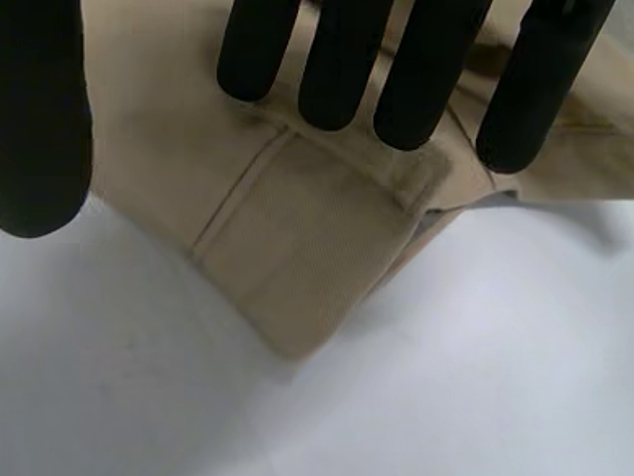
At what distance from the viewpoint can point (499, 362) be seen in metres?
0.235

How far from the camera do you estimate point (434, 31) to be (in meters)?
0.134

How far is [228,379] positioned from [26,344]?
0.050 metres

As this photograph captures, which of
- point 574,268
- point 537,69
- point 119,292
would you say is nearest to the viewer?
point 537,69

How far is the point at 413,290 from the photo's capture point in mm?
228

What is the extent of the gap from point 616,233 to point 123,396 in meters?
0.311

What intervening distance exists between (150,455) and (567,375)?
0.581 ft

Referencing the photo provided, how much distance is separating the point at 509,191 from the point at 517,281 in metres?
0.056

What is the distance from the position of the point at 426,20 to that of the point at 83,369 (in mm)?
106

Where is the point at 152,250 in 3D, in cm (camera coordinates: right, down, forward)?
(-4.4, 0.3, 17.0)

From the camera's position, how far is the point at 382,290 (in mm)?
218

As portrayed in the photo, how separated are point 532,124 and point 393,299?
0.312 ft

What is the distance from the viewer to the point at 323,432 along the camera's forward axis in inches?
6.76

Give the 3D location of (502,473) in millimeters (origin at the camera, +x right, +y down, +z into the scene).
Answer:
(57, 73, 204)

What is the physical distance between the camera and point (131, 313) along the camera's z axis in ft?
0.513

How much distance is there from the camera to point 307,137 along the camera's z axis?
6.70 inches

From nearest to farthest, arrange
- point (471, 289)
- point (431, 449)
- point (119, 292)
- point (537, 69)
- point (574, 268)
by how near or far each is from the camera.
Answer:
point (537, 69)
point (119, 292)
point (431, 449)
point (471, 289)
point (574, 268)

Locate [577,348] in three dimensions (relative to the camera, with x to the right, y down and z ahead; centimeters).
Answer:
(10.7, 4.5, 27.2)

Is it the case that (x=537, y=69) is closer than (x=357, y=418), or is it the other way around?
(x=537, y=69)

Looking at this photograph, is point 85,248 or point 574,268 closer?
point 85,248

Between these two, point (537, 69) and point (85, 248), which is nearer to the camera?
point (537, 69)

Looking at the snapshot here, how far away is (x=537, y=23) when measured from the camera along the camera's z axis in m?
0.126

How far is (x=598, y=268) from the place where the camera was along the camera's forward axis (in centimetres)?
32.9
